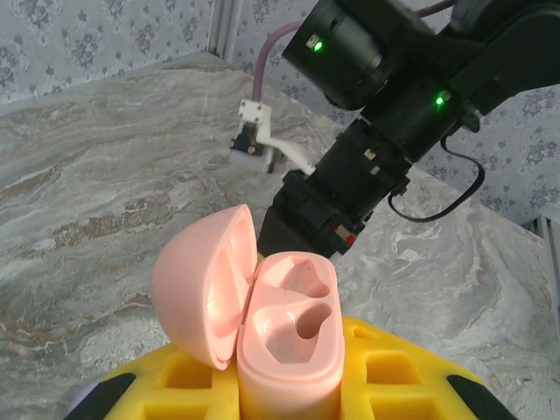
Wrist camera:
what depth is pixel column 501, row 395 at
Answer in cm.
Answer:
33.9 centimetres
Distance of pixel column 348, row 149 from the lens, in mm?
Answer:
244 millimetres
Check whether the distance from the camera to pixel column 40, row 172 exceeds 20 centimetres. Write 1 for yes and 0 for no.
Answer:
1
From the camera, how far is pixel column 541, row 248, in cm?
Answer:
55.2 centimetres
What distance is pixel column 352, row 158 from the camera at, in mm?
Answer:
243 millimetres
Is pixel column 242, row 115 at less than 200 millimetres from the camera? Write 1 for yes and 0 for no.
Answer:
0
